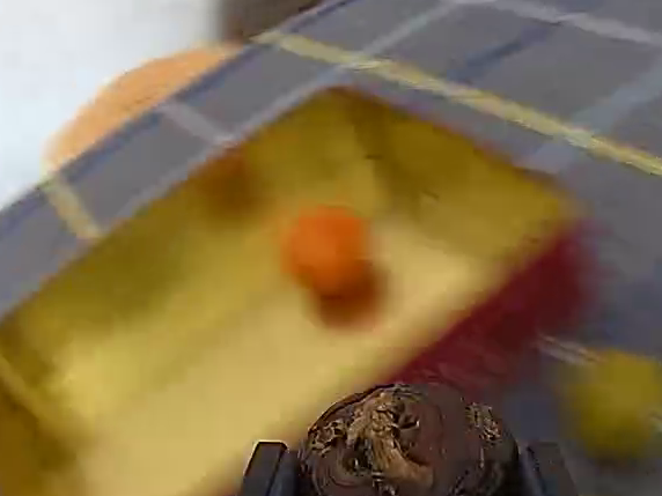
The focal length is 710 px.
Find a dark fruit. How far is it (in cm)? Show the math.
Pixel: (412, 474)
Edges: (304, 487), (515, 487)
Apparent span = 515 - 304 = 211 px
Actual span: about 3.1 cm
Depth = focal length * actual span / apparent span = 710 * 3.1 / 211 = 10.4 cm
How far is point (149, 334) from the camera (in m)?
0.34
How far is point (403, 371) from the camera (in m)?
0.23
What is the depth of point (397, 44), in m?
0.49
